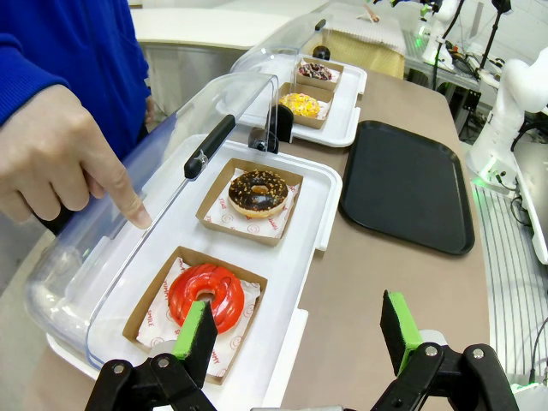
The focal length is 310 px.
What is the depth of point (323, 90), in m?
0.793
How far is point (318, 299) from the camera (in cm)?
40.5
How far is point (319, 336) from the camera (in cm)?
36.8
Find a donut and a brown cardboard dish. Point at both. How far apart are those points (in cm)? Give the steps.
Donut: pixel (204, 278), depth ≈ 36.3 cm
Brown cardboard dish: pixel (193, 257), depth ≈ 40.4 cm
Difference in the image plane ≈ 3.1 cm
Depth difference = 40.4 - 36.3 = 4.1 cm
Distance = √(difference in the image plane² + depth difference²) = √(3.1² + 4.1²) = 5.1 cm
